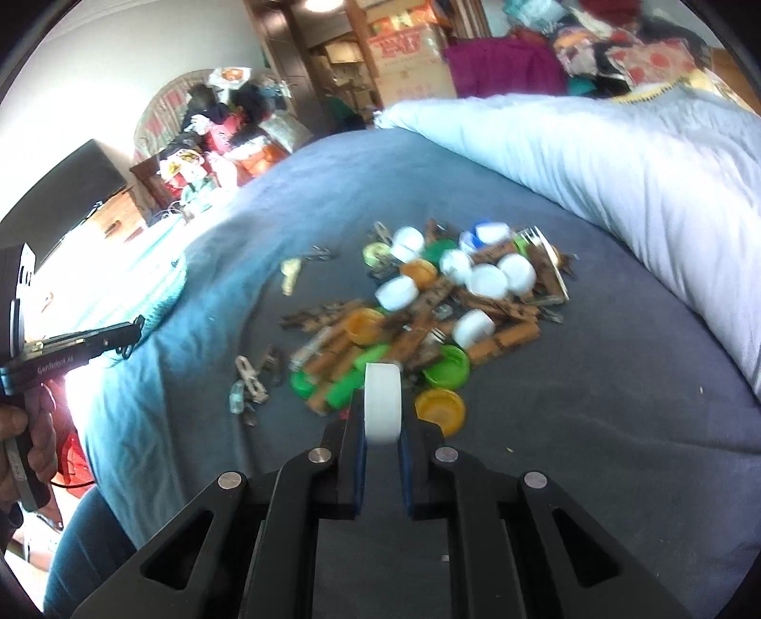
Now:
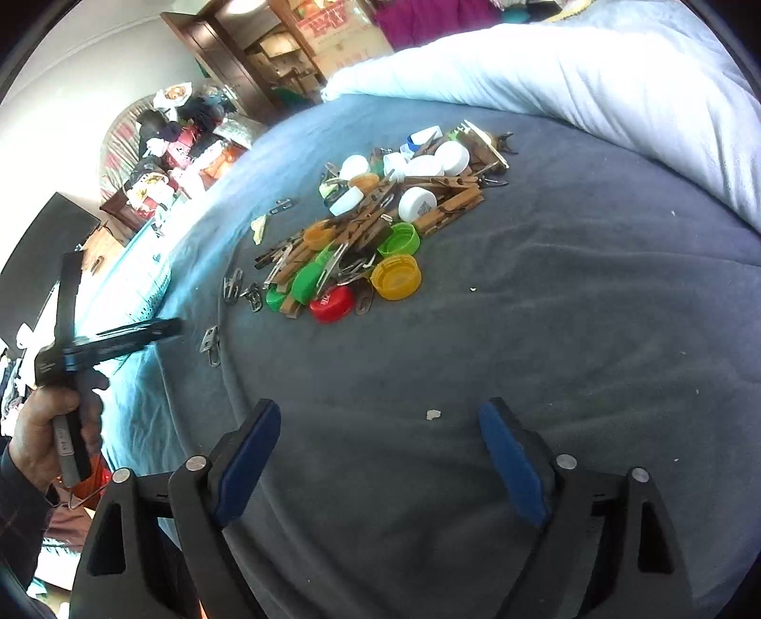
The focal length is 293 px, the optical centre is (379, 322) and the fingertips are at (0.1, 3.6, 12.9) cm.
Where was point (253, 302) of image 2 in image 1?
[271, 370]
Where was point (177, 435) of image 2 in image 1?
[175, 484]
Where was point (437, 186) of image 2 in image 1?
[498, 312]
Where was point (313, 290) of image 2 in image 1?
[349, 399]
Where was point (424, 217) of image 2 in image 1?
[478, 346]
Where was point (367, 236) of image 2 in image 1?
[418, 357]
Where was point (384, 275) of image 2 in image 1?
[427, 406]
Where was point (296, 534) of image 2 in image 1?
out of view
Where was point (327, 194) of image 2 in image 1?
[373, 263]
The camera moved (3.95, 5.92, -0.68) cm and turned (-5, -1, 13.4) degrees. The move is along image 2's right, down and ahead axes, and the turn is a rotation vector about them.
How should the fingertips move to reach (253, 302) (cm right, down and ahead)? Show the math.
Match in image 1: (271, 370)
Lens distortion: too large to triangulate
Depth ≈ 25.0 cm
Right of the camera ≈ -11.6 cm
Down from the camera ≈ -1.9 cm
From the fingertips = (right, down, depth) − fingertips = (-11.6, -1.9, 25.0) − (0.1, 3.6, 12.9) = (-11.7, -5.5, 12.1) cm
Is that point where the fingertips would close? no
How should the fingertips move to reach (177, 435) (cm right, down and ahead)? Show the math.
Match in image 1: (175, 484)
Lens distortion: too large to triangulate
Depth ≈ 18.3 cm
Right of the camera ≈ -16.4 cm
Down from the camera ≈ 9.1 cm
From the fingertips = (right, down, depth) − fingertips = (-16.4, 9.1, 18.3) − (0.1, 3.6, 12.9) = (-16.5, 5.5, 5.4) cm
Is that point where the fingertips would close? no
